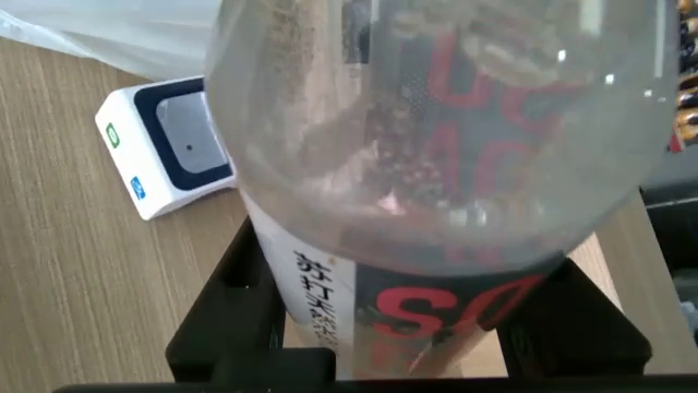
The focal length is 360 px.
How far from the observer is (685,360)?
0.314 metres

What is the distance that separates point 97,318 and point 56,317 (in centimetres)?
2.5

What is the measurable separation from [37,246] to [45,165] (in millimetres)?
61

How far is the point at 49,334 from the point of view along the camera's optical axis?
0.817ft

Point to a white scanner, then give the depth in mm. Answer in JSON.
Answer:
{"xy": [172, 144], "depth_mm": 274}

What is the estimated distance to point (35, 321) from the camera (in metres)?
0.246

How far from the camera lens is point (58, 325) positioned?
25.3 centimetres

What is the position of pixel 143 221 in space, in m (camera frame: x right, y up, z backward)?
(-0.172, -0.019, -0.300)

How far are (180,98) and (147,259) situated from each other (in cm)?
13.6

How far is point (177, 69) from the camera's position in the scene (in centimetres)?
30.3

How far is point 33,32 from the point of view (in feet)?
0.827

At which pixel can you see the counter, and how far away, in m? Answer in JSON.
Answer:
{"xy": [75, 295], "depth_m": 0.262}

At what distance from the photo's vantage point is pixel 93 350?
0.858 ft

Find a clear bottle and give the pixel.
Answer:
(437, 164)

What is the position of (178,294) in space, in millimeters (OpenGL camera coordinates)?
(-144, -82, -304)

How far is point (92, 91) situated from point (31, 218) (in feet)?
0.375

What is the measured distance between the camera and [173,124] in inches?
10.93
